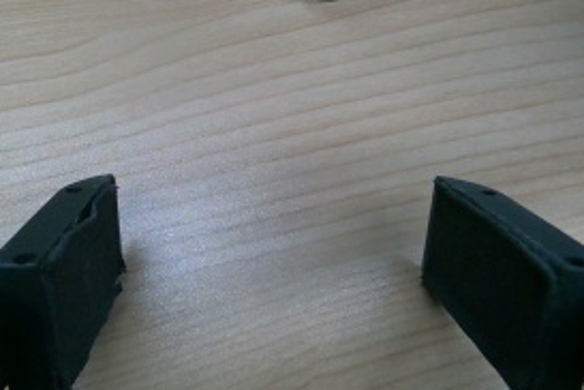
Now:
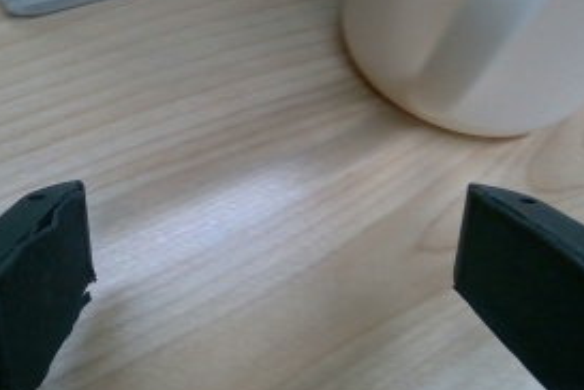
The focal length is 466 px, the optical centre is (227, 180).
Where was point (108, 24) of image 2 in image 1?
[407, 17]
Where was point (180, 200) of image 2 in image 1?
hidden
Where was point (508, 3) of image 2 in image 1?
out of view
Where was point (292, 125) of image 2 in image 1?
out of view
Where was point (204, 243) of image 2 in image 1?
hidden
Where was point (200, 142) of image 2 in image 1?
[522, 166]
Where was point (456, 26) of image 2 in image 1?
out of view
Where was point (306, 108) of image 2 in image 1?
out of view
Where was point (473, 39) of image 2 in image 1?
out of view
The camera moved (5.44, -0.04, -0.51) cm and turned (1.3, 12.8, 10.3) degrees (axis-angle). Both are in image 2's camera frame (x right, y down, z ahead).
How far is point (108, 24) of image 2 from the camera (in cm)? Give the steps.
Match in image 1: (407, 17)
Lens distortion: small
With the camera's turn undone = (407, 17) rotated by (-1.3, -12.8, -10.3) degrees = (266, 18)
Disparity in x = 266 - 108 = 158 px
Pixels from centre = 266 - 227 = 39 px
Depth = (focal length * move right - pixels from centre * move ahead) / disparity = (466 * 5.44 - 39 * (-0.51)) / 158 = (2535.04 - (-19.89)) / 158 = 2554.93 / 158 = 16.2 cm
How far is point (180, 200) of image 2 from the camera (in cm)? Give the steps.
Match in image 1: hidden, so can't triangulate
Depth ≈ 12.7 cm
